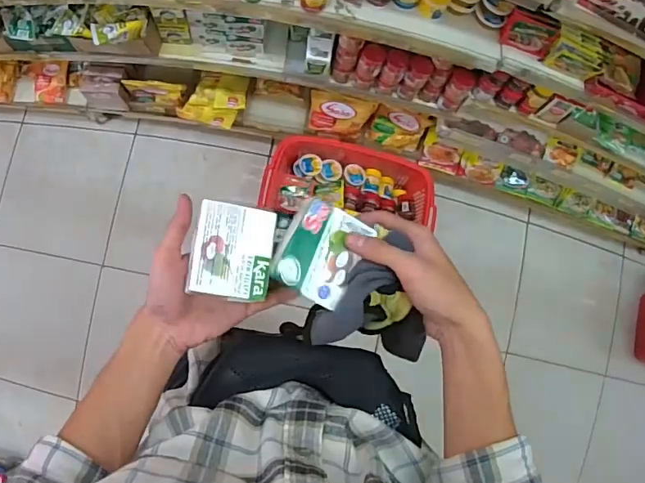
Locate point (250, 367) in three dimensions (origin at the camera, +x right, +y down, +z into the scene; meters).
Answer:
(-0.064, 0.114, 0.445)

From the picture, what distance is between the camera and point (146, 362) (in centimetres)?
39.9

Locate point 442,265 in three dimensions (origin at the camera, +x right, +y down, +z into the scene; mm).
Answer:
(97, 17, 399)

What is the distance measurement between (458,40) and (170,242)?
574 mm

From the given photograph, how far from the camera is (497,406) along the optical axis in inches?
15.28

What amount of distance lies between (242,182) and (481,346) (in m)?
1.000

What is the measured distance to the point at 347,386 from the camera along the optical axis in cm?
44.7

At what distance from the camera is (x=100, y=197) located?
124.3cm

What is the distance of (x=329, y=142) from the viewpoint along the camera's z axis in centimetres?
115.4

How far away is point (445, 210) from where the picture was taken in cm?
135.6

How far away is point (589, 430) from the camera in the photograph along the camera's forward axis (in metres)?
1.246

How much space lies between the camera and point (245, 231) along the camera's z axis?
40.6cm

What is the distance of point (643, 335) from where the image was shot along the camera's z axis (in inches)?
50.91

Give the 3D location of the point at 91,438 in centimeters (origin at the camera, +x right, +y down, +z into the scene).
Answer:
(-18.8, 15.8, 35.6)
